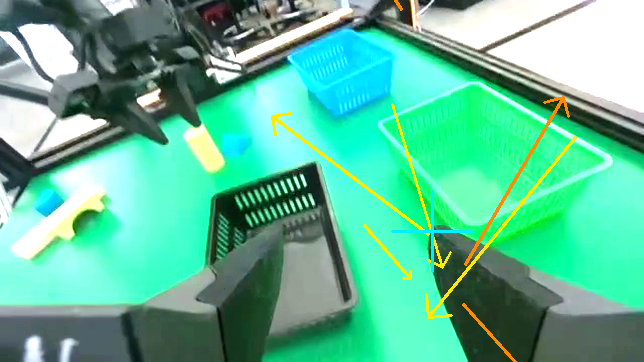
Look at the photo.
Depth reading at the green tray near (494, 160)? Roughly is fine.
about 31 cm

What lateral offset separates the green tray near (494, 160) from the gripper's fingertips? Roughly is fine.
16 cm to the right

